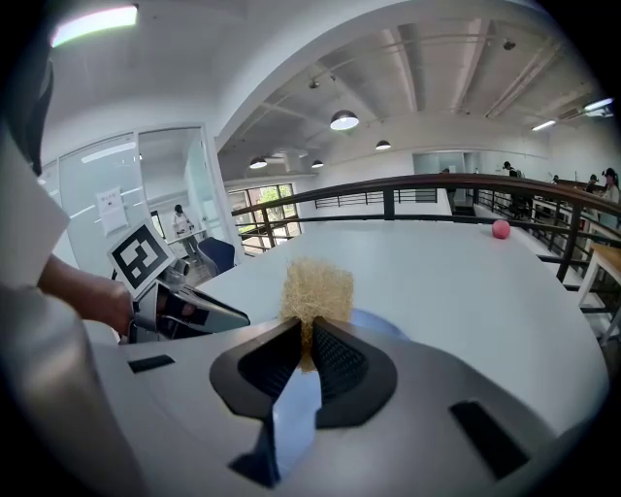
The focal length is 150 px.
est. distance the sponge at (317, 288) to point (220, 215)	2.33 metres.
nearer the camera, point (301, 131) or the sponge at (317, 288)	The sponge at (317, 288).
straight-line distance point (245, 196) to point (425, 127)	7.39 metres.
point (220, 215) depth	1.95 metres.
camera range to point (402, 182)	0.72 metres.
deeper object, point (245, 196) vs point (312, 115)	Point (245, 196).
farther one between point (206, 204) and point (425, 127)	Point (425, 127).
